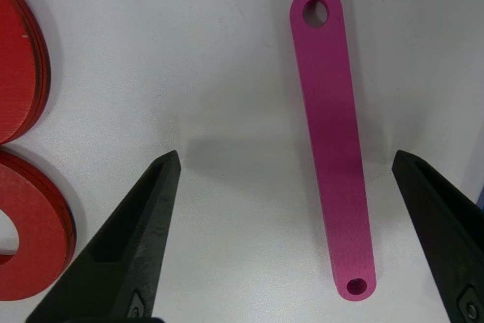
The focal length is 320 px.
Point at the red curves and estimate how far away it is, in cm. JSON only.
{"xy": [43, 230], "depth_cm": 13.2}
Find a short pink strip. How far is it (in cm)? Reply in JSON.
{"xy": [337, 162], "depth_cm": 12.2}
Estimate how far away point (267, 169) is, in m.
0.130
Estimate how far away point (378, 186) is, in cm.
13.2
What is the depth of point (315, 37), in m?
0.108
